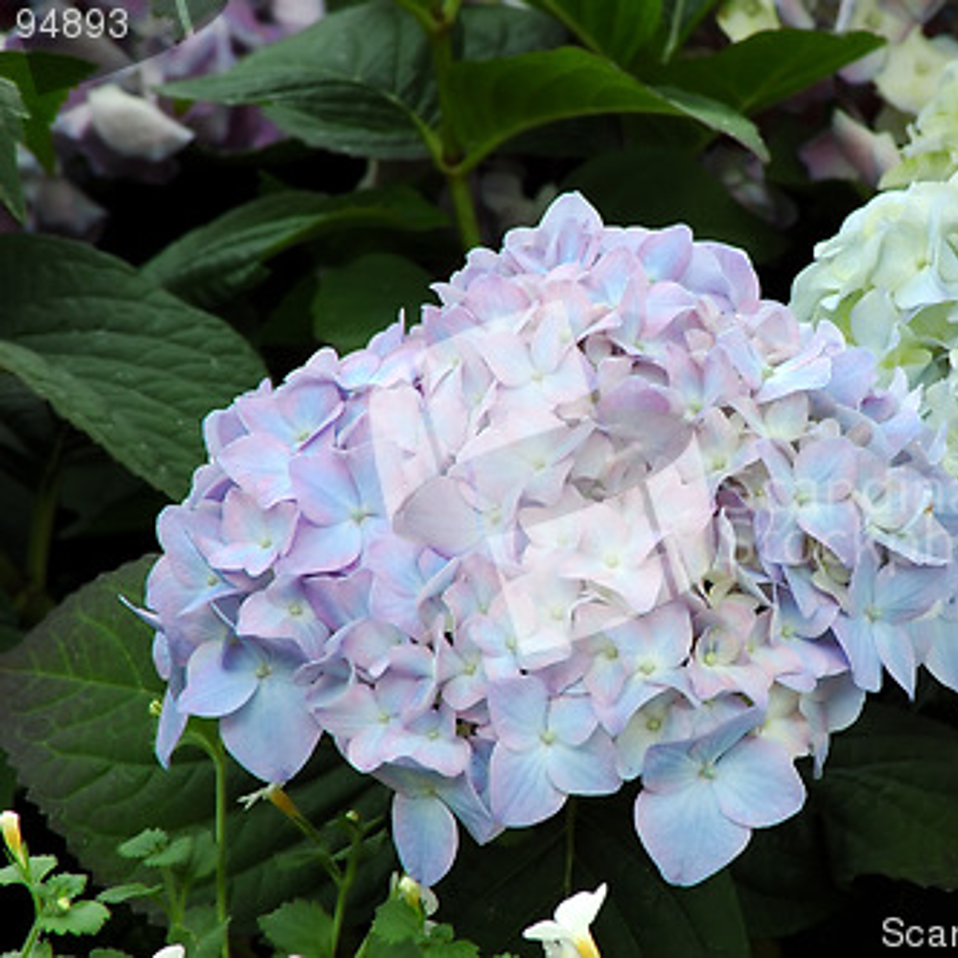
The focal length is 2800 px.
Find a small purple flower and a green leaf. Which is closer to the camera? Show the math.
Small purple flower: pixel (714, 797), depth ≈ 56.0 cm
Green leaf: pixel (564, 96), depth ≈ 77.5 cm
Compare the depths: 56.0 < 77.5
Closer: small purple flower
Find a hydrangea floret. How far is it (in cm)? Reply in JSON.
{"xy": [564, 552], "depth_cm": 55.6}
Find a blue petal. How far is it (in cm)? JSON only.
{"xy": [422, 835], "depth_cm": 56.3}
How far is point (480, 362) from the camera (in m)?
0.583
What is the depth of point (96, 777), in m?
0.627
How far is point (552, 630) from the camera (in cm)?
55.1
